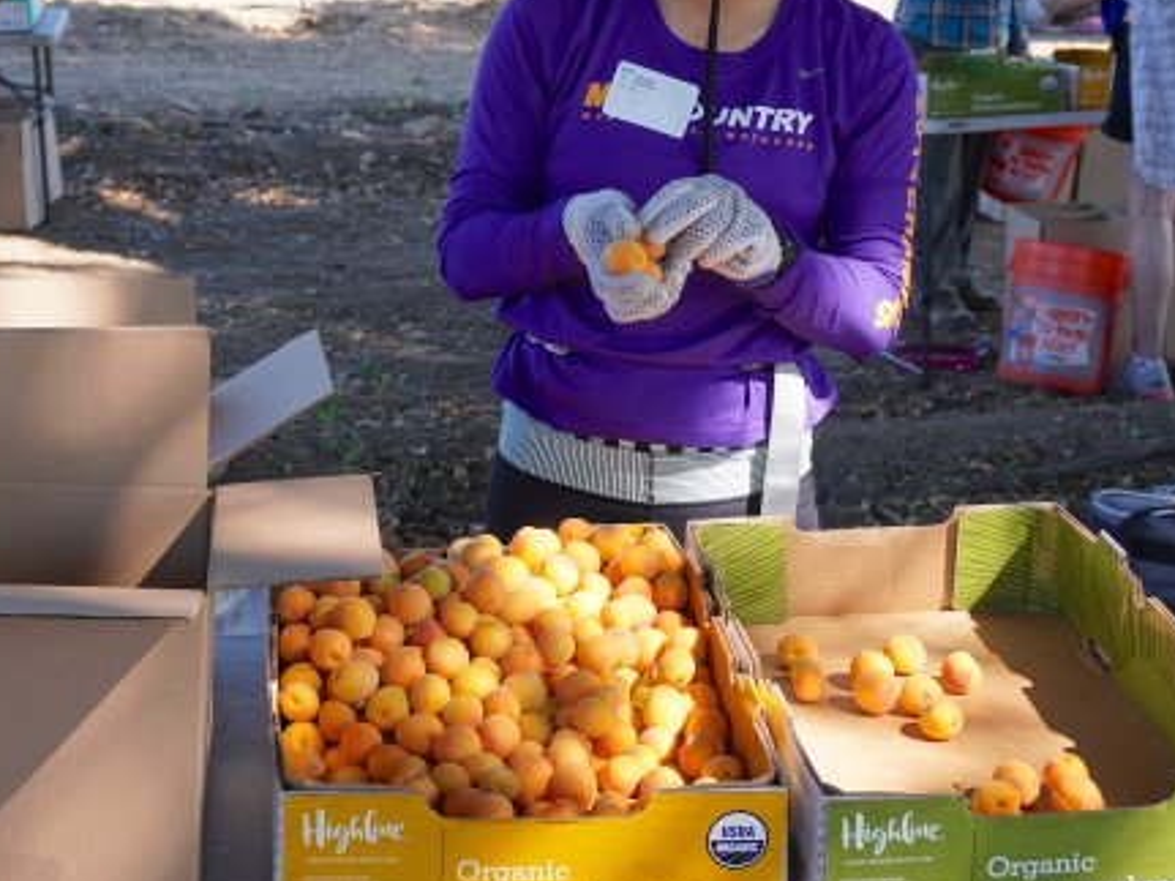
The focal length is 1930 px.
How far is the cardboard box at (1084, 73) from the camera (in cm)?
673.8
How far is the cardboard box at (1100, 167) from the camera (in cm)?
813.3
